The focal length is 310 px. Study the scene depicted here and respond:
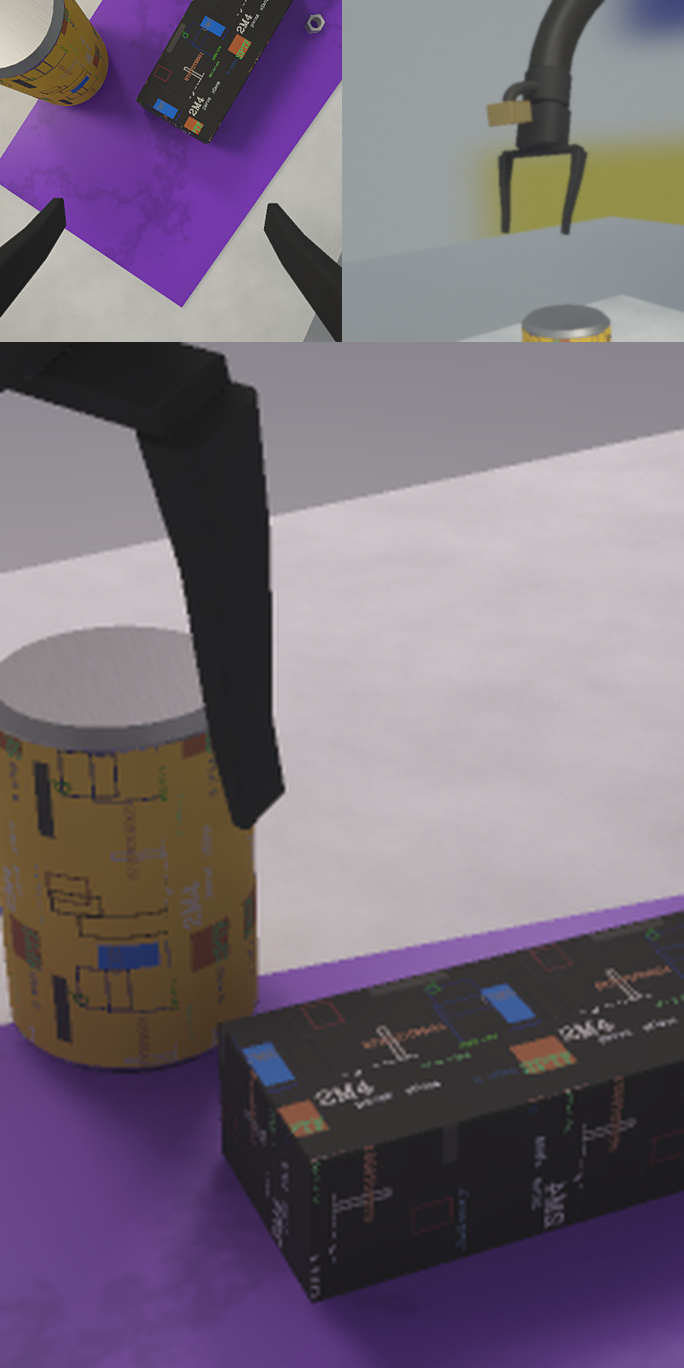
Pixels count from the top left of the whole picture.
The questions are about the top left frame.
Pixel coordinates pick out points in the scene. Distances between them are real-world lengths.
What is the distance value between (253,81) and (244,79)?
4.7 centimetres

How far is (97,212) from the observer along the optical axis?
0.910 feet

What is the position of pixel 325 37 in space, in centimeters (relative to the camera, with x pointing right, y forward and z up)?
(13.0, 26.2, 11.3)

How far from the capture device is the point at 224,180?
0.27 m

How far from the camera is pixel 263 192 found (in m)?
0.27

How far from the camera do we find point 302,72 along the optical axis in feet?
0.87

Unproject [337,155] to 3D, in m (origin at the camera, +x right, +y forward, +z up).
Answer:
(0.145, 0.270, 0.013)

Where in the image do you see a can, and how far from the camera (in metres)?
(16, 26), 0.161 metres

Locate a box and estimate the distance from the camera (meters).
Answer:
(222,39), 0.222 meters

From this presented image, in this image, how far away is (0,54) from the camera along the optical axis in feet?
0.53

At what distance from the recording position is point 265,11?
0.722ft

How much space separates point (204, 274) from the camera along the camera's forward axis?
0.28 meters

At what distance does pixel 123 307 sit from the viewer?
0.28 metres

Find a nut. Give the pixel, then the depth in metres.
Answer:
[314,19], 0.258 metres
